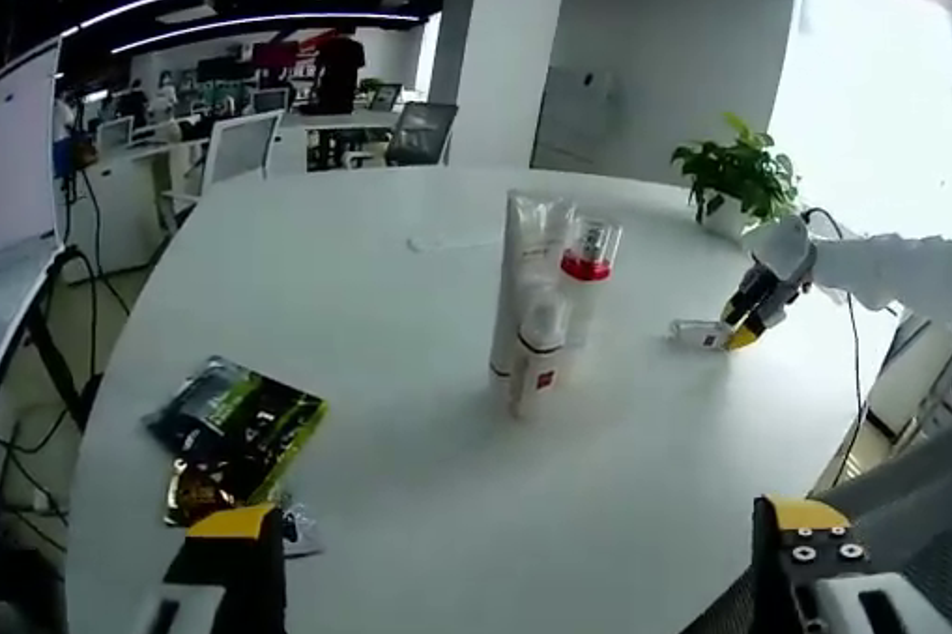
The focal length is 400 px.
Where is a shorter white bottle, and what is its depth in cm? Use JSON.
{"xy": [545, 320], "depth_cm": 28.0}
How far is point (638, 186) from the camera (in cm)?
138.6
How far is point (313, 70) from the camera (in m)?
3.281
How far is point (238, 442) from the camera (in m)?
0.245
